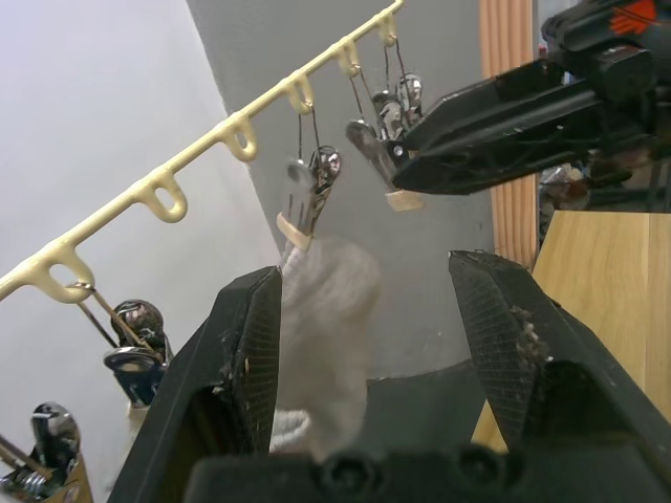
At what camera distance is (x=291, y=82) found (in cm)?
16.1

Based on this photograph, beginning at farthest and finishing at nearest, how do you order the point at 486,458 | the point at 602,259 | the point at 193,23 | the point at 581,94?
1. the point at 193,23
2. the point at 602,259
3. the point at 581,94
4. the point at 486,458

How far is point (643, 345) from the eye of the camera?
0.317 metres

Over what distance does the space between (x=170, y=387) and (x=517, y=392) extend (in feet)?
0.188

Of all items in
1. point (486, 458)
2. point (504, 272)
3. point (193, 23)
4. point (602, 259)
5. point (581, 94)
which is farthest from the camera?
point (193, 23)

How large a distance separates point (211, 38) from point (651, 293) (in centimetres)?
82.0

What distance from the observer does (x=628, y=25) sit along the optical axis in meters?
0.125

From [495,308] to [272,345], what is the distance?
0.150ft

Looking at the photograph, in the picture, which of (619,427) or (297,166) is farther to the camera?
(297,166)

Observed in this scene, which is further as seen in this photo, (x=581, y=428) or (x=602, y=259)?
(x=602, y=259)

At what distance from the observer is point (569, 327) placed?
2.70 inches

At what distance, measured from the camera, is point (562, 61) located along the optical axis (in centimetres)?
14.0

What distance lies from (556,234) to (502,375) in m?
0.451

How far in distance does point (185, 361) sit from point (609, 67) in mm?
137

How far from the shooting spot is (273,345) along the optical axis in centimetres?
8.8

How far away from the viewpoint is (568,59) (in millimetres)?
136

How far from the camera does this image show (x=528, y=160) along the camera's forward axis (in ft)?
0.449

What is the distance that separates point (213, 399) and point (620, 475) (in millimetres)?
55

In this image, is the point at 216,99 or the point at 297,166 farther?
the point at 216,99

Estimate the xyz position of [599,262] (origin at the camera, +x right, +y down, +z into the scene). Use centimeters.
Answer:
(25.9, 1.2, 41.0)

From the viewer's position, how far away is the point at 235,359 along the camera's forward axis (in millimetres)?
67

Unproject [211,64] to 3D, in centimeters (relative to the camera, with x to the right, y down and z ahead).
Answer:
(-25.7, -37.4, 82.5)

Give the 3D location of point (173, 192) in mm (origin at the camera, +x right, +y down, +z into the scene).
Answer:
(-56, -20, 139)
